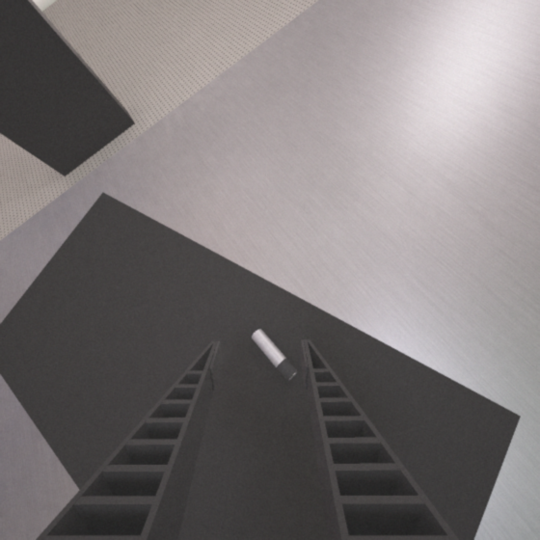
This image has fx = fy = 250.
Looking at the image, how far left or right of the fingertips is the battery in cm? Right: 0.8 cm
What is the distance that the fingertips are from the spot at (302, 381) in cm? 6.3 cm
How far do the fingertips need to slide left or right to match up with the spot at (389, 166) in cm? Right: 11.5 cm
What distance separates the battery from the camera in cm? 19.6 cm
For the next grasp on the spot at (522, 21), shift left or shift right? Right
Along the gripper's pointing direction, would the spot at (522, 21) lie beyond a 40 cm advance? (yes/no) No
